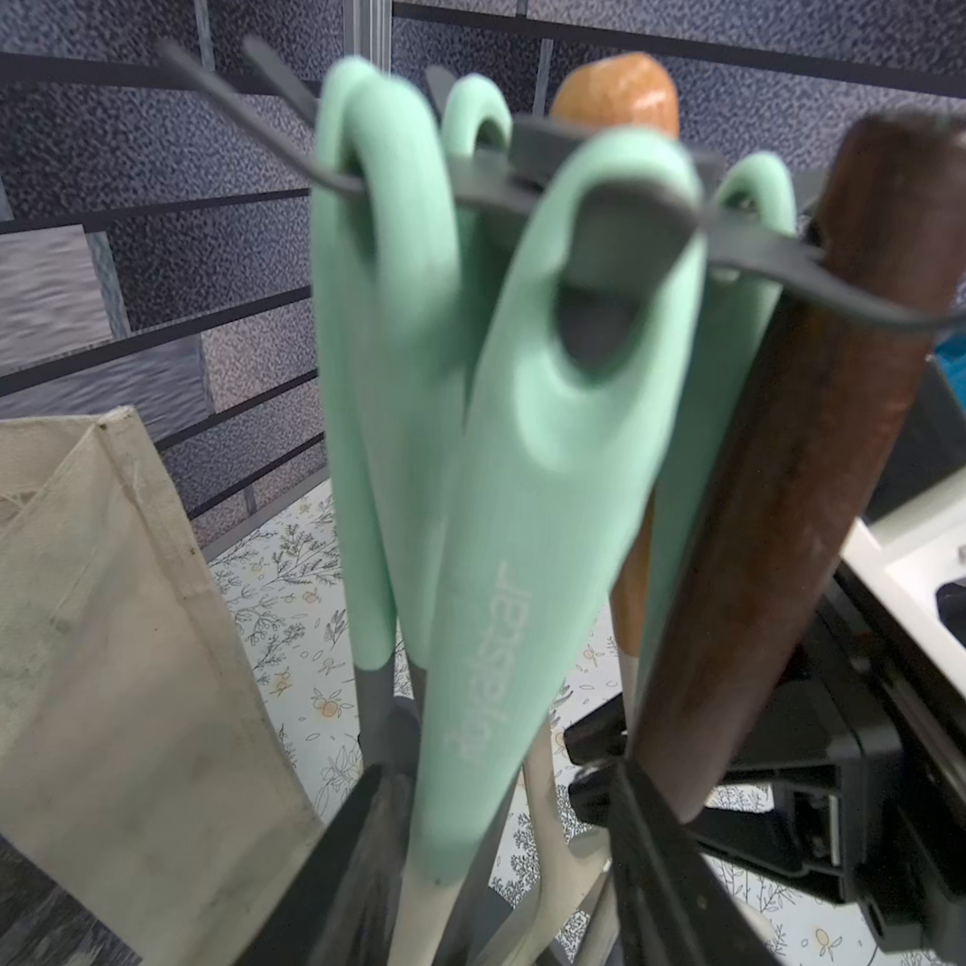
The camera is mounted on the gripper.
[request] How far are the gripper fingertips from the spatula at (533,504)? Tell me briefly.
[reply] The distance from the fingertips to the spatula at (533,504) is 66 millimetres.
